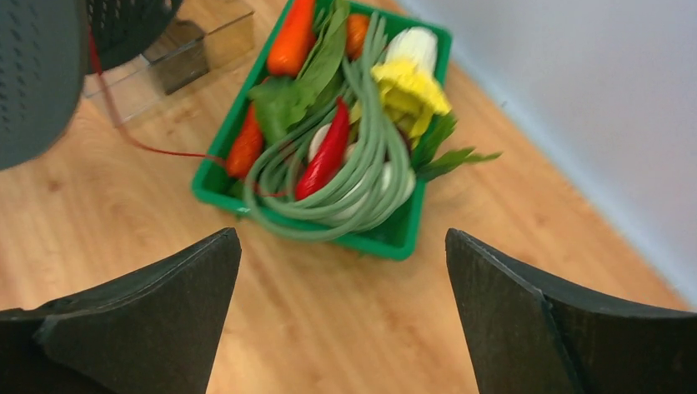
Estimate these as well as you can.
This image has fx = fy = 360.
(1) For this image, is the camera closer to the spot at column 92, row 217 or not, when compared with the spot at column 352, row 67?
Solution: yep
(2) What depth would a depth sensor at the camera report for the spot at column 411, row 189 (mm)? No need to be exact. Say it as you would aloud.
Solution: four hundred four millimetres
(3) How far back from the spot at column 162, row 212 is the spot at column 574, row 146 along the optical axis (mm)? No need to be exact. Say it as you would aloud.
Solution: one hundred fourteen millimetres
